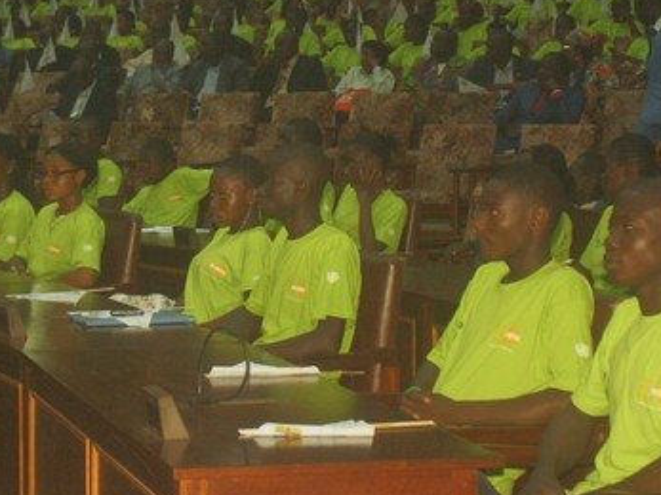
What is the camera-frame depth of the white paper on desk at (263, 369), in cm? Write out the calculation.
Edge pixels: (205, 373), (320, 371)
Physical size across the line of sight ≈ 25.7 cm
Size in the image = √((320 - 205)² + (373 - 371)²) = 115 px
Focal length ≈ 1660 px
Depth = focal length · physical size / size in the image = 1660 · 25.7 / 115 = 371.0 cm
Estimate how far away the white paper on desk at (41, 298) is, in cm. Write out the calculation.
Edge pixels: (6, 296), (83, 296)
Physical size across the line of sight ≈ 24.9 cm
Size in the image = 83 - 6 = 77 px
Depth = focal length · physical size / size in the image = 1660 · 24.9 / 77 = 536.8 cm
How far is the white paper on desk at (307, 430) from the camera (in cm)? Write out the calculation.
Edge pixels: (239, 431), (376, 428)
Physical size across the line of sight ≈ 24.8 cm
Size in the image = √((376 - 239)² + (431 - 428)²) = 137 px
Depth = focal length · physical size / size in the image = 1660 · 24.8 / 137 = 300.5 cm
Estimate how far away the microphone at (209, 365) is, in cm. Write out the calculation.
Edge pixels: (211, 328), (211, 404)
Physical size across the line of sight ≈ 15.3 cm
Size in the image = 404 - 328 = 76 px
Depth = focal length · physical size / size in the image = 1660 · 15.3 / 76 = 334.2 cm
